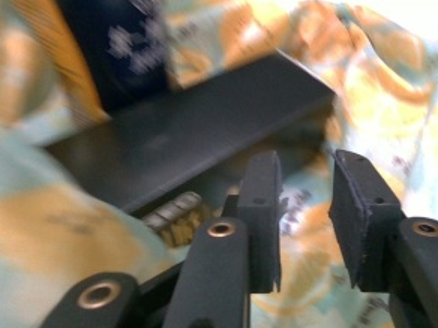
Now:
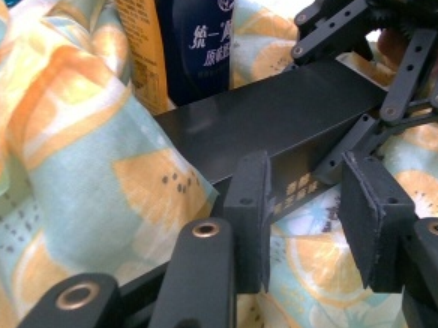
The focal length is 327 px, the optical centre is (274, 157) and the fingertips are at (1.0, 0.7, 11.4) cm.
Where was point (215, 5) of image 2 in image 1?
[129, 3]
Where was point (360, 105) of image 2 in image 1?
[301, 99]
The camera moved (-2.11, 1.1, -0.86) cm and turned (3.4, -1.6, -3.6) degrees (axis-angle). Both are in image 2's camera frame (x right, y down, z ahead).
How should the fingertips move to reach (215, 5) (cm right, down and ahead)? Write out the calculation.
Same point in image 1: (129, 3)
Lens distortion: small
Corrected for the turn = (129, 3) rotated by (-3.4, 1.6, 3.6) degrees = (152, 20)
Disparity in x = 152 - 215 = -63 px
Pixels from centre = 152 - 274 = -122 px
Depth = (focal length * move right - pixels from centre * move ahead) / disparity = (327 * (-2.11) - (-122) * (-0.86)) / (-63) = (-689.97 - 104.92) / (-63) = -794.89 / (-63) = 12.6 cm
Right of the camera = (x - centre x) * depth / focal length = (215 - 274) * 12.6 / 327 = -2.3 cm
Down from the camera = (y - centre y) * depth / focal length = (5 - 157) * 12.6 / 327 = -5.9 cm
Offset = (right, down, depth) - fingertips = (-2.3, -5.9, 12.6) - (1.0, 0.7, 11.4) = (-3.3, -6.6, 1.2) cm
Would closing now pinch that exact spot? no
